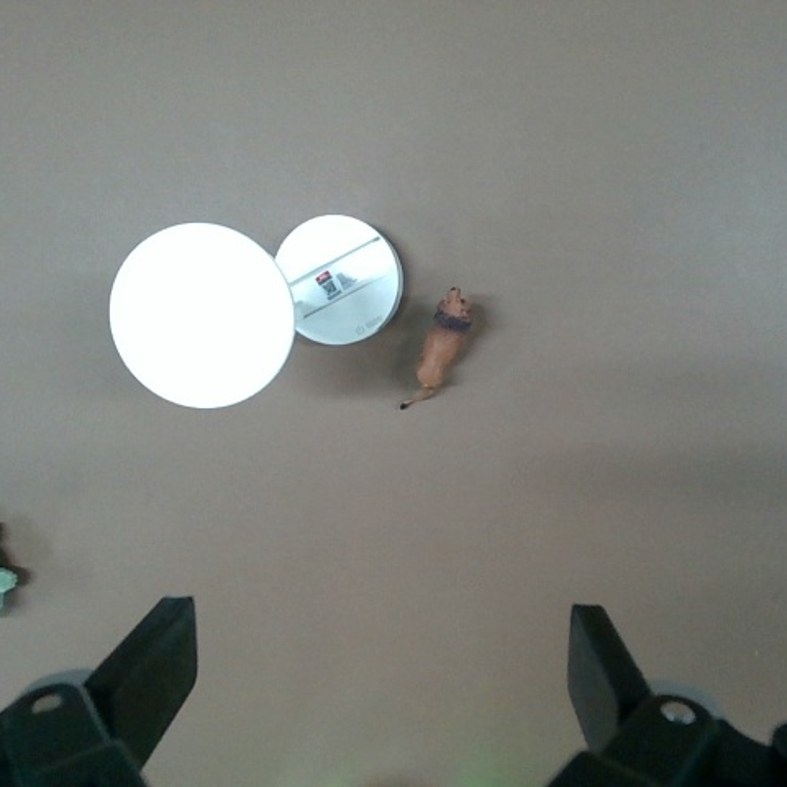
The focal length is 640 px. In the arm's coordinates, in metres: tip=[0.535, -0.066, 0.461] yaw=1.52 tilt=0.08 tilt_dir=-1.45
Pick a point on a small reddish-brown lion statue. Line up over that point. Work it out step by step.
Small reddish-brown lion statue: pixel (453, 320)
Where the gripper would land: (451, 415)
Error right in the image ~ 0.005 m
Error up in the image ~ 0.090 m
Image right, in the arm's axes = (cos(yaw), sin(yaw)) = (cos(1.52), sin(1.52)) = (0.051, 0.999)
Image up, in the arm's axes = (-sin(yaw), cos(yaw)) = (-0.999, 0.051)
Move = error right * image right + error up * image up = 0.005 * (0.051, 0.999) + 0.090 * (-0.999, 0.051) = (-0.090, 0.010) m
Target = tip + move = (0.535, -0.066) + (-0.090, 0.010) = (0.445, -0.056) m
Length of the move = sqrt((-0.090)**2 + 0.010**2) = 0.091 m
Lined up already (within 0.02 m)? 0.091 >= 0.02, so no
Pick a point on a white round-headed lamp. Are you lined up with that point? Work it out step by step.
White round-headed lamp: pixel (200, 304)
Where the gripper would land: (451, 415)
Error right in the image ~ -0.148 m
Error up in the image ~ 0.101 m
Image right, in the arm's axes = (cos(yaw), sin(yaw)) = (cos(1.52), sin(1.52)) = (0.051, 0.999)
Image up, in the arm's axes = (-sin(yaw), cos(yaw)) = (-0.999, 0.051)
Move = error right * image right + error up * image up = -0.148 * (0.051, 0.999) + 0.101 * (-0.999, 0.051) = (-0.108, -0.143) m
Target = tip + move = (0.535, -0.066) + (-0.108, -0.143) = (0.427, -0.209) m
Length of the move = sqrt((-0.108)**2 + (-0.143)**2) = 0.179 m
Lined up (within 0.02 m)? 0.179 >= 0.02, so no
